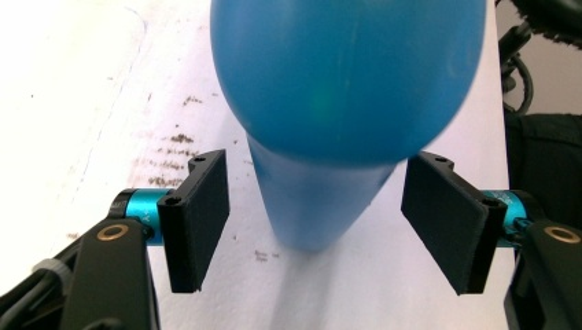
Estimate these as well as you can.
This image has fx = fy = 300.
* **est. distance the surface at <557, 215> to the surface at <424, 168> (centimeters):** 31
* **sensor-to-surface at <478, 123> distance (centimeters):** 23
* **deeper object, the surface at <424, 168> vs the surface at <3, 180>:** surface at <3, 180>
